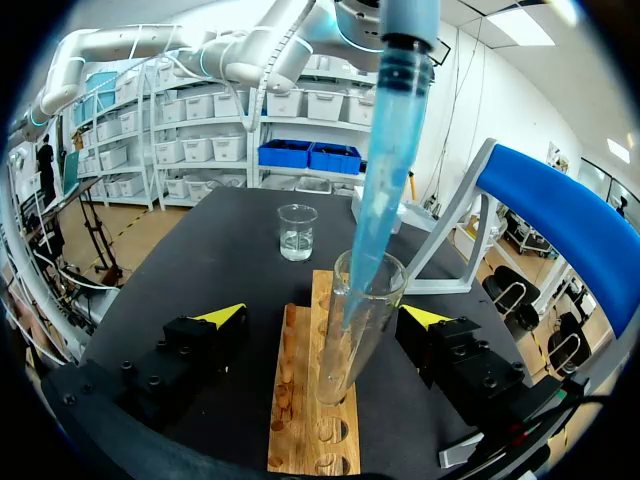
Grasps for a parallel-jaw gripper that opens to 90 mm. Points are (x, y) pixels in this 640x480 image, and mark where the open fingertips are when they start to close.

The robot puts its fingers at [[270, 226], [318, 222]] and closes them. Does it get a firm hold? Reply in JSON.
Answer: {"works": true}

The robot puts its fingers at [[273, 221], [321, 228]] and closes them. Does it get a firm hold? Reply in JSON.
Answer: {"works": true}

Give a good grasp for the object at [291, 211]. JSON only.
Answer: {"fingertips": [[271, 226], [321, 229]]}

